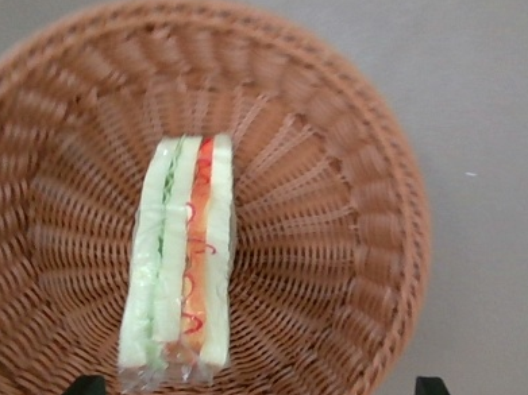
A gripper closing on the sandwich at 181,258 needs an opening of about 5.0 cm.
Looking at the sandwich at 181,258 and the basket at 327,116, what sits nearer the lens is the sandwich.
